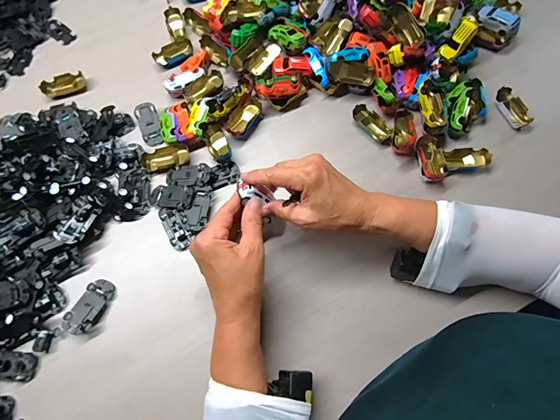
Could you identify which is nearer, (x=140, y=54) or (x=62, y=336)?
(x=62, y=336)

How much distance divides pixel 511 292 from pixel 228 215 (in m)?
0.332

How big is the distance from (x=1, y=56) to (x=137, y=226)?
0.388 meters

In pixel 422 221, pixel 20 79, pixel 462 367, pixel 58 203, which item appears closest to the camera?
pixel 462 367

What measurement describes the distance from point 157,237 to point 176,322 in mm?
110

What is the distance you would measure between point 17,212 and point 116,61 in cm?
28.8

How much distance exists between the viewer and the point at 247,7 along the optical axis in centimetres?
53.3

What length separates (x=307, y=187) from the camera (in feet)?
1.090

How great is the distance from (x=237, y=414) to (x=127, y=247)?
0.247 metres

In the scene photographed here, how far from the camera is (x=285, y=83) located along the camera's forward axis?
47.1cm

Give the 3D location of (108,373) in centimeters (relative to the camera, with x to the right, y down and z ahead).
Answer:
(-19.2, 18.4, 38.0)

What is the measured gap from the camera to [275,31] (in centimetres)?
51.9

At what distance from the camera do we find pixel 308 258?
43.3cm

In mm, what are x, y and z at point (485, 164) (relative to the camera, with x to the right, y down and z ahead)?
(278, -61, 443)

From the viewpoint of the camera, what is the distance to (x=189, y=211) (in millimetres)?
436

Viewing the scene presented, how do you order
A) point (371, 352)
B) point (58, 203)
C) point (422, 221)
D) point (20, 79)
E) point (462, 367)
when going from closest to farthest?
1. point (462, 367)
2. point (422, 221)
3. point (371, 352)
4. point (58, 203)
5. point (20, 79)

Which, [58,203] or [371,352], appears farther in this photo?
[58,203]

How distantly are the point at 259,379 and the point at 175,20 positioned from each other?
22.13 inches

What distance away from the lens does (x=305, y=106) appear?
0.505 metres

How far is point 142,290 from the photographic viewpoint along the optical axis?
1.345 feet

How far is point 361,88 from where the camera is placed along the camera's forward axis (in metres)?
0.495

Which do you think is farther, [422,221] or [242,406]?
[422,221]

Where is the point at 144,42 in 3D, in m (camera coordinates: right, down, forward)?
(-0.225, -0.279, 0.562)
